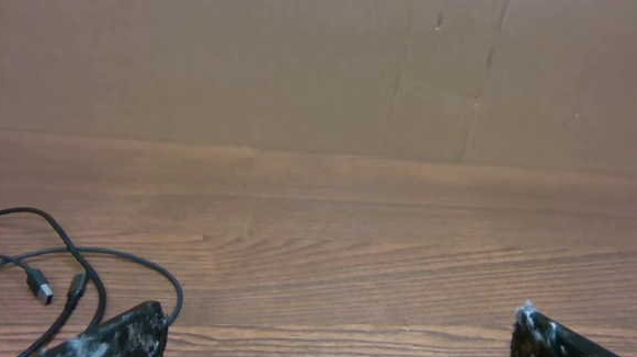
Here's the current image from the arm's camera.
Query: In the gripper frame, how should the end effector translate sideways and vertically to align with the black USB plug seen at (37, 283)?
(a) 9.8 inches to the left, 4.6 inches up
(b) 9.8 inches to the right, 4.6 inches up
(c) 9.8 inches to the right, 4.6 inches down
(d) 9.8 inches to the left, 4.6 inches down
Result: d
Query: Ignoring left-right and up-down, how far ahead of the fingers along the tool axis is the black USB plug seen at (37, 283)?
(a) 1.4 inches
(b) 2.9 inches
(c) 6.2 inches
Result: c
